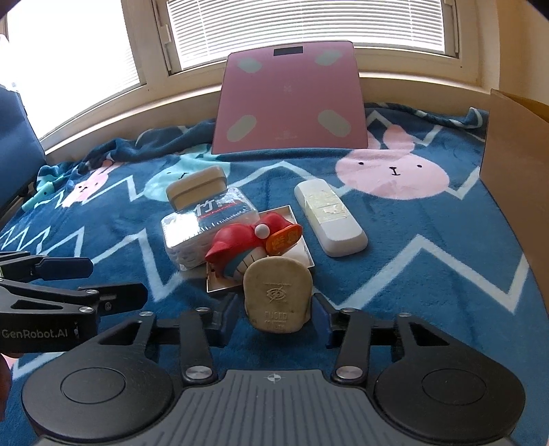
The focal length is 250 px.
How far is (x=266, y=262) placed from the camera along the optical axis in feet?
0.525

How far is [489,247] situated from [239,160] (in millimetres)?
356

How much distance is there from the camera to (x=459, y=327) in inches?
5.47

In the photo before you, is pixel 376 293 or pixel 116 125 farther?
pixel 116 125

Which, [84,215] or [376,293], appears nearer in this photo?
[376,293]

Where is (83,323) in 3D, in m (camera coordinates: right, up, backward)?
(-0.083, -0.038, -0.085)

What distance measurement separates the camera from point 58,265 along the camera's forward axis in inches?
5.73

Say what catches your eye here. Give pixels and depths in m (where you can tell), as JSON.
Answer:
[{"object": "beige plug-shaped block", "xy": [278, 295], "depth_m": 0.158}, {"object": "white bar", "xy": [329, 219], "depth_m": 0.227}, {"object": "beige lidded box", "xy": [197, 187], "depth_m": 0.241}, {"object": "pink bathroom scale", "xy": [292, 99], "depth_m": 0.392}, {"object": "wrapped pack", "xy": [209, 223], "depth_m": 0.210}, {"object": "cardboard box", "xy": [515, 154]}]

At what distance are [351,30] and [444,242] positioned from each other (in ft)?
1.611

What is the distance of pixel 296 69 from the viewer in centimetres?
39.7

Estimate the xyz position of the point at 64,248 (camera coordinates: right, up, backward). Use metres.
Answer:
(-0.317, -0.017, -0.294)

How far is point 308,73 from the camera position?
15.38 inches

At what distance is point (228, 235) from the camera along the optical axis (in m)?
0.185

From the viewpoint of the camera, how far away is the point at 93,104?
60.8 cm

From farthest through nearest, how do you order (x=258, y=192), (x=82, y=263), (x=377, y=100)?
(x=377, y=100) → (x=258, y=192) → (x=82, y=263)

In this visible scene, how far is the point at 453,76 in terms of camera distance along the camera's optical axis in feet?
1.246

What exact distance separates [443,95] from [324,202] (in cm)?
38.0

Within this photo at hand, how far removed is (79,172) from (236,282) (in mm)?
662
